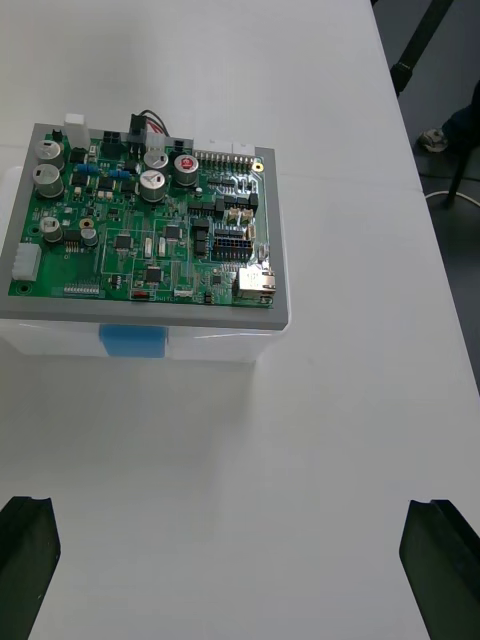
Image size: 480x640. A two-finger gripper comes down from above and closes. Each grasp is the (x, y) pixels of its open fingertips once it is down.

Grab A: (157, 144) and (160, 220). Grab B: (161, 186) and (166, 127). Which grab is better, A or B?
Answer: A

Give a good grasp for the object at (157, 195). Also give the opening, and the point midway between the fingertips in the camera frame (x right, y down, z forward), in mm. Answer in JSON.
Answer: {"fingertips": [[145, 216], [161, 147]], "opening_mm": 67, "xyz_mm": [-60, -105, 290]}

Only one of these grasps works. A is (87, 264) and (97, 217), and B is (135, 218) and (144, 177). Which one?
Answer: A

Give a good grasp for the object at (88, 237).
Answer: [[79, 272], [92, 208]]

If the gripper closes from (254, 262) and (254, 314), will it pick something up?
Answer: Yes

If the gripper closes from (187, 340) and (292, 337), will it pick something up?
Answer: No

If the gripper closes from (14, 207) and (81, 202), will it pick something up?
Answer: No

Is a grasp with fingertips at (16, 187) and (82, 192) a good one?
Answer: Yes

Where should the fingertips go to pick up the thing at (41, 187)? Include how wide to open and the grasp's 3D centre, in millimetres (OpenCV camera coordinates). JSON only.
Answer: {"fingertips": [[24, 193], [73, 177]], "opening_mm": 35, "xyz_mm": [-130, -95, 275]}

